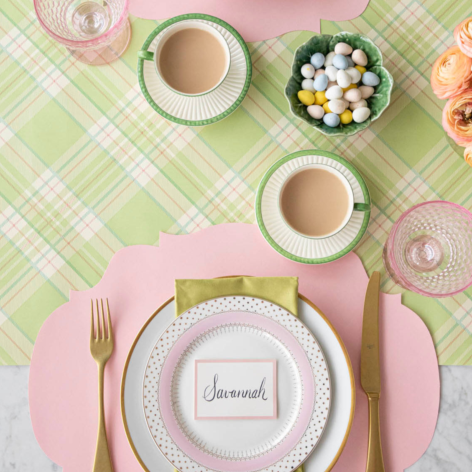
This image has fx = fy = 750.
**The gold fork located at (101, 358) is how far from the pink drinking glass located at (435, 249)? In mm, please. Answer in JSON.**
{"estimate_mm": 386}

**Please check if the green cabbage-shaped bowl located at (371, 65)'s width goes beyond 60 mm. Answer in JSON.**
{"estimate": true}

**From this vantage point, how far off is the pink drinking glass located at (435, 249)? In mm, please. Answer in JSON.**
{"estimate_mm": 822}

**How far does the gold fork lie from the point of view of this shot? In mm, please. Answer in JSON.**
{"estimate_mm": 817}

